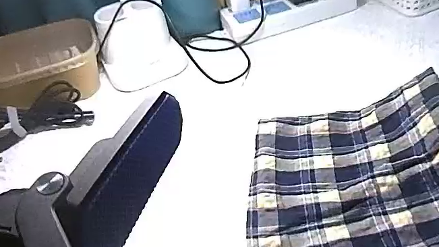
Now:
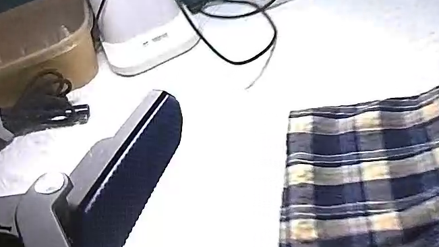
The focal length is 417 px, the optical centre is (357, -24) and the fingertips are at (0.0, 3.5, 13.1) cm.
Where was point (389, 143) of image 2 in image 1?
[335, 143]
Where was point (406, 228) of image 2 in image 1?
[345, 201]
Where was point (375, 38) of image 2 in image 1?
[330, 69]
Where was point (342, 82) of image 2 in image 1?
[301, 98]
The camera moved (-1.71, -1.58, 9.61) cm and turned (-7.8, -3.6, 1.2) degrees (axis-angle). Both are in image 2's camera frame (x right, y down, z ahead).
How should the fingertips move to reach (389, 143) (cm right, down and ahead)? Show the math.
Same point in image 1: (335, 143)
Lens distortion: large, but it has little effect on this depth
Corrected for the turn = (335, 143) rotated by (7.8, 3.6, -1.2) degrees = (364, 80)
Parallax in y = 80 - 143 = -63 px
Pixels from centre = 80 - (-24) = 104 px
Depth = (focal length * move down - pixels from centre * move ahead) / parallax = (417 * (-1.58) - 104 * 9.61) / (-63) = (-658.86 - 999.44) / (-63) = -1658.3 / (-63) = 26.3 cm
Right of the camera: about 2.2 cm
Down from the camera: about 11.2 cm
Offset = (right, down, depth) - fingertips = (2.2, 11.2, 26.3) - (0.0, 3.5, 13.1) = (2.2, 7.7, 13.2) cm
Between the fingers? no
